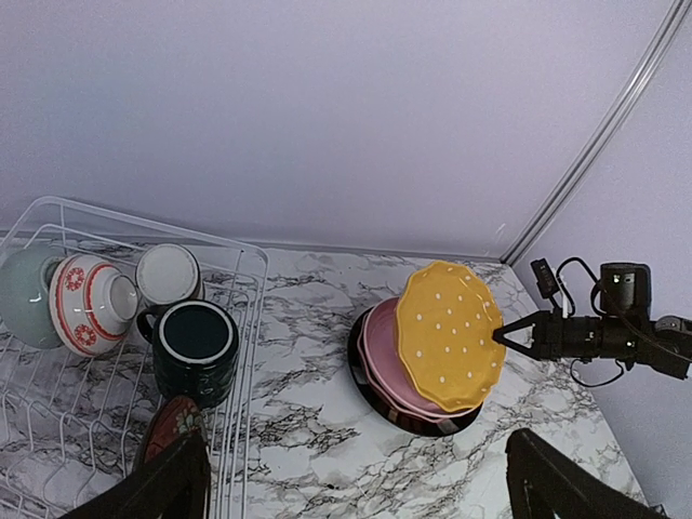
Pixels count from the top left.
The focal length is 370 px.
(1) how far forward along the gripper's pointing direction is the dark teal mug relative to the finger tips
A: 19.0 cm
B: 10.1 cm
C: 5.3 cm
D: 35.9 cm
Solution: A
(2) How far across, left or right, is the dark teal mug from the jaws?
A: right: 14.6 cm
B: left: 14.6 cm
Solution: B
